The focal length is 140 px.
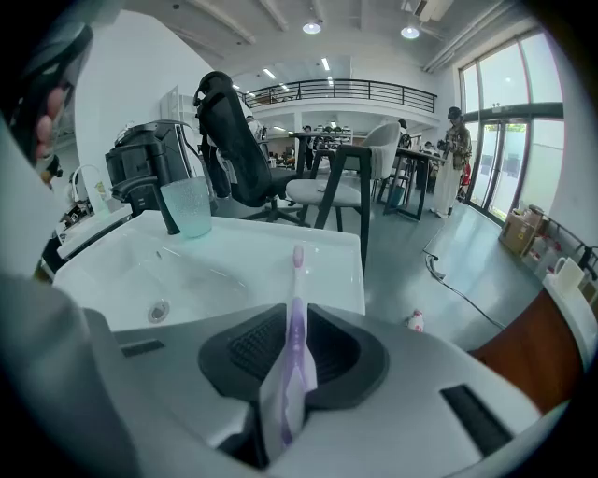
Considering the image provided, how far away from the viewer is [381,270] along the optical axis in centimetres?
78.7

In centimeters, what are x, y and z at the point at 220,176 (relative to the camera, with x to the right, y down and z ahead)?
(-122.3, -93.7, 194.5)

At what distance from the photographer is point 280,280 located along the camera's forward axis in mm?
150

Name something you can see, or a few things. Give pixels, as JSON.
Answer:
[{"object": "purple toothbrush", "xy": [292, 354]}]

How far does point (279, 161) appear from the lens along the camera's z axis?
4426mm

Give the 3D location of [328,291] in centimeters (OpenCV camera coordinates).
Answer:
(3.1, 5.6, 13.7)

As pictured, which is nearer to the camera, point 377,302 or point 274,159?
point 377,302

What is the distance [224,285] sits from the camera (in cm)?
14.3

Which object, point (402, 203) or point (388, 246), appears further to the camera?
point (402, 203)

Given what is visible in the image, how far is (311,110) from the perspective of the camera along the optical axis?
3.94 metres

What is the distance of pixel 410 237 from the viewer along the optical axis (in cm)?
110.0

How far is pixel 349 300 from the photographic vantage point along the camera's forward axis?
12.7cm

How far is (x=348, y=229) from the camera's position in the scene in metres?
1.22

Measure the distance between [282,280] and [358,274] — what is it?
8.7cm

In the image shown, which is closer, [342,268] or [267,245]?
[342,268]

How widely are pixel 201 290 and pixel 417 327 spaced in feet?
2.37

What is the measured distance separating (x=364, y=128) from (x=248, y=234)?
600.8 cm

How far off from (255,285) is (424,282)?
1.00 m
